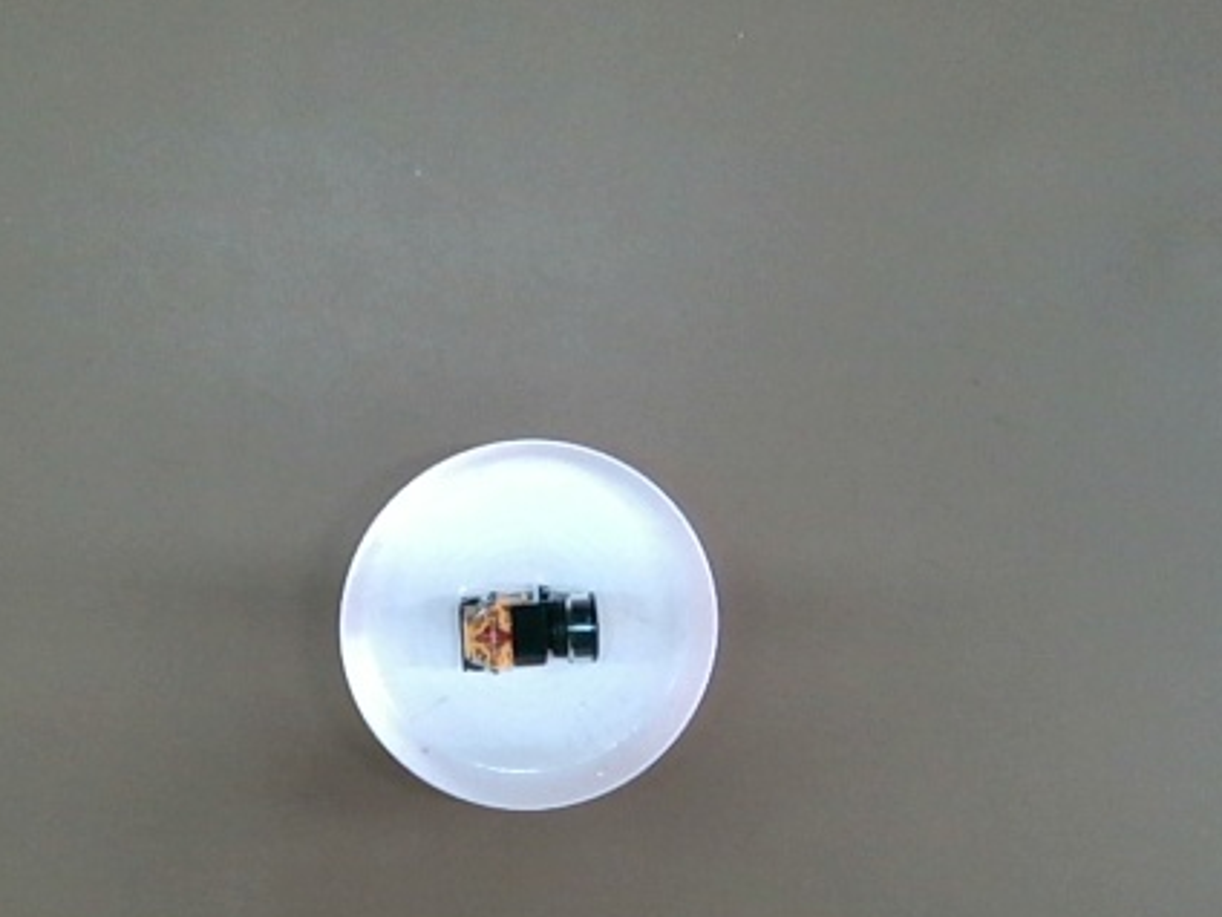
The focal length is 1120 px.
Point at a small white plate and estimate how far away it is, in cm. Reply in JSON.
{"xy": [528, 511], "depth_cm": 55.0}
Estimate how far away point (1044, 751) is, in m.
0.583
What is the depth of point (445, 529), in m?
0.551
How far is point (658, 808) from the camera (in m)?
0.586
